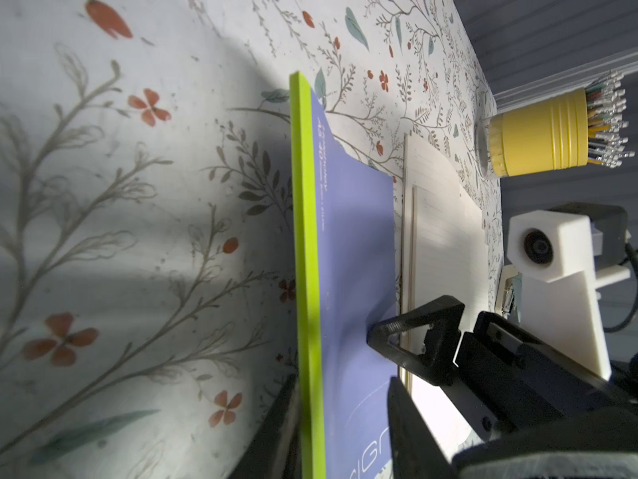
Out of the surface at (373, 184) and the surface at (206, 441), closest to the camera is the surface at (206, 441).
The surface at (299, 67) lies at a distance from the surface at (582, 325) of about 0.205 m.
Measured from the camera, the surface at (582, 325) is 0.130 m away.
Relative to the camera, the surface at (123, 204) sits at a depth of 0.097 m.
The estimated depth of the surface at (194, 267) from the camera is 0.112 m.
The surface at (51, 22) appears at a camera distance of 0.087 m.
